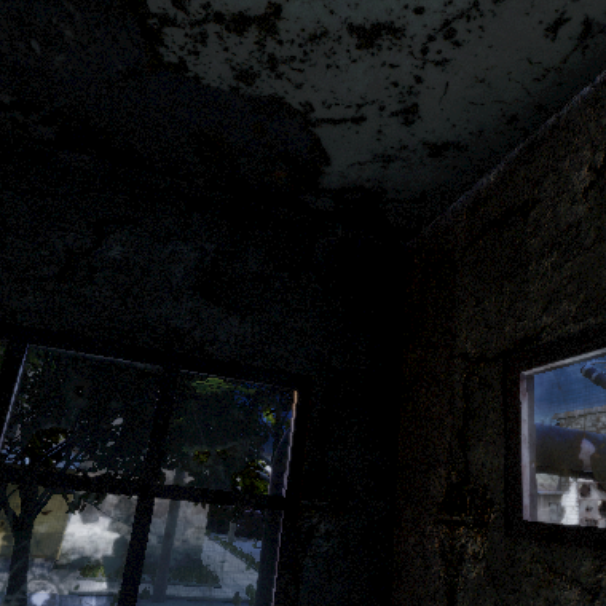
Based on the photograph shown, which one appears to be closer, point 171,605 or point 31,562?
point 171,605

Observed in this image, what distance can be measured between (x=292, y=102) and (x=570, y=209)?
2264mm

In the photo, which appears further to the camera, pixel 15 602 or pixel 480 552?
pixel 15 602

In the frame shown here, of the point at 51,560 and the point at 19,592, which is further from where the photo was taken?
the point at 51,560

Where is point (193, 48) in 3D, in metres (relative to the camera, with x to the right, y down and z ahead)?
(-0.79, -1.82, 3.88)

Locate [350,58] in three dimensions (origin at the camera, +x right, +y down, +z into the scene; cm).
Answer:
(34, -172, 379)

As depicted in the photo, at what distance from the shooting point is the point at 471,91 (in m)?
3.93

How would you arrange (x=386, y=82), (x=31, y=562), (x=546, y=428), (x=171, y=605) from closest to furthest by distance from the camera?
(x=386, y=82) → (x=546, y=428) → (x=171, y=605) → (x=31, y=562)

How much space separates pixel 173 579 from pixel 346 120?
2365 cm

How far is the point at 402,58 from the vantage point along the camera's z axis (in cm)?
374

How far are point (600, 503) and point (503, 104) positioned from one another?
3625 centimetres

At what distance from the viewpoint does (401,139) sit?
449 centimetres

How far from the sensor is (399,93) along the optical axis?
159 inches

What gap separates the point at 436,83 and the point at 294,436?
3.29 metres

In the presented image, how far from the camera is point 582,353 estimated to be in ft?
10.6

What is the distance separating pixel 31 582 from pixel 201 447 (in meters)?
13.7

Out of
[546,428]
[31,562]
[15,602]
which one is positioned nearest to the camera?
[546,428]

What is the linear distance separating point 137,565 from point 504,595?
2912mm

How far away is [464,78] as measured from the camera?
3.84 m

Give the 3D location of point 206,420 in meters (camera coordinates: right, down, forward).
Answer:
(-1.92, 2.38, 10.08)

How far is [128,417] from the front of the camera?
33.6 feet

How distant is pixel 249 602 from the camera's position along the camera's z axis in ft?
61.8

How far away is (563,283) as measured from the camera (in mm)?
3499
